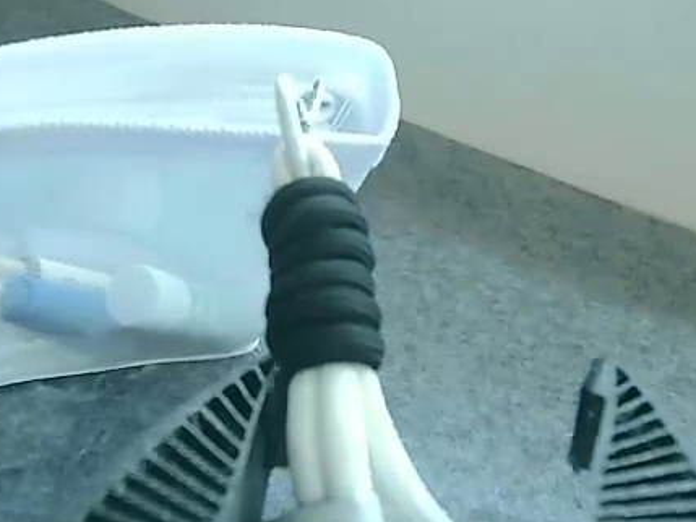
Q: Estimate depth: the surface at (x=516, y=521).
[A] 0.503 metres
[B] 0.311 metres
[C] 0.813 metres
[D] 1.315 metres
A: B
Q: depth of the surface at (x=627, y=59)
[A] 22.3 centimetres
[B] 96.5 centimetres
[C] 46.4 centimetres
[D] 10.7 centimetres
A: C
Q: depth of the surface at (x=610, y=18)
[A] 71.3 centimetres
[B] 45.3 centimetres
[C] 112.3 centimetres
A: B
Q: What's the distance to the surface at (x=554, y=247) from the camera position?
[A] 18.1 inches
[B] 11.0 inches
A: A
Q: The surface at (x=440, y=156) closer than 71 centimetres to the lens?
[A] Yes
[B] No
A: A
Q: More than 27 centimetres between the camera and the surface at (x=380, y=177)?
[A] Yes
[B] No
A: A
